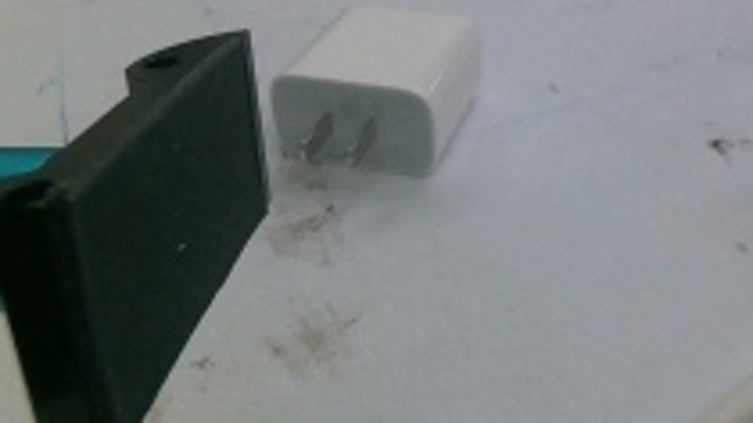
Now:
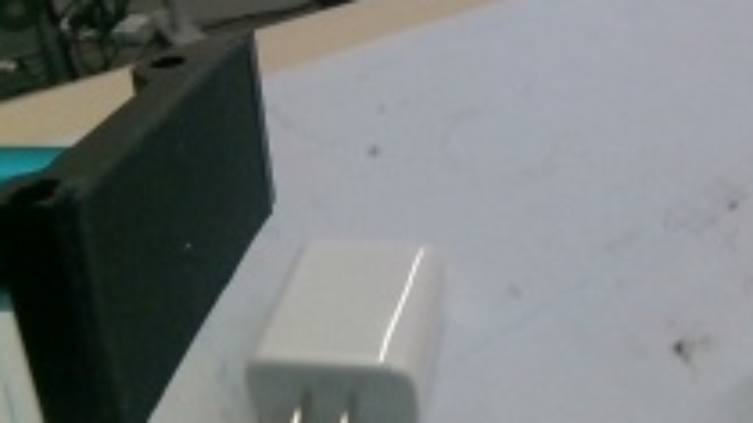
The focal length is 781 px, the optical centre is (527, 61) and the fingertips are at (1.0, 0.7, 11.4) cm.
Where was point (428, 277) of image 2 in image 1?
[463, 41]
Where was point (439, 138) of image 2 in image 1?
out of view
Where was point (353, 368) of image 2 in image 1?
[375, 88]
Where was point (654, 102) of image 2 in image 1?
out of view
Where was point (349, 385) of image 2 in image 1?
[369, 111]
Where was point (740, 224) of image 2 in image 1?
out of view
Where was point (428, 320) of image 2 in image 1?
[458, 73]
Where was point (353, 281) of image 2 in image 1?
[389, 35]
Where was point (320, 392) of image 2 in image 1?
[341, 118]
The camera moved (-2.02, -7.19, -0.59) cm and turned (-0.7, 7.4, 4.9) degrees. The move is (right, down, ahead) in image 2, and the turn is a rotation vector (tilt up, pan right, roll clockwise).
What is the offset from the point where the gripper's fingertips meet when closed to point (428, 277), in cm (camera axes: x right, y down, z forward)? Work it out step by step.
Same point in image 1: (463, 41)
Lens distortion: small
Corrected for the turn = (463, 41) rotated by (0.7, -7.4, -4.9) degrees = (358, 41)
Shift in y = 41 - 277 = -236 px
Pixels from centre = 41 - 61 = -20 px
Depth = (focal length * move down - pixels from centre * move ahead) / shift = (781 * (-7.19) - (-20) * (-0.59)) / (-236) = (-5615.39 - 11.8) / (-236) = -5627.19 / (-236) = 23.8 cm
Right of the camera = (x - centre x) * depth / focal length = (428 - 527) * 23.8 / 781 = -3.0 cm
Down from the camera = (y - centre y) * depth / focal length = (277 - 61) * 23.8 / 781 = 6.6 cm
Offset = (right, down, depth) - fingertips = (-3.0, 6.6, 23.8) - (1.0, 0.7, 11.4) = (-4.0, 5.9, 12.4) cm
If I closed now, would that point be between the fingertips? no
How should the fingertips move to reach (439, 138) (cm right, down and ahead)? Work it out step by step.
Same point in image 1: out of view, so can't triangulate
Depth by eye: about 34.3 cm
Right of the camera = (x - centre x) * depth / focal length = (439 - 527) * 34.3 / 781 = -3.9 cm
Down from the camera = (y - centre y) * depth / focal length = (138 - 61) * 34.3 / 781 = 3.4 cm
Offset = (right, down, depth) - fingertips = (-3.9, 3.4, 34.3) - (1.0, 0.7, 11.4) = (-4.9, 2.7, 22.9) cm
If I closed now, would that point be between the fingertips? no
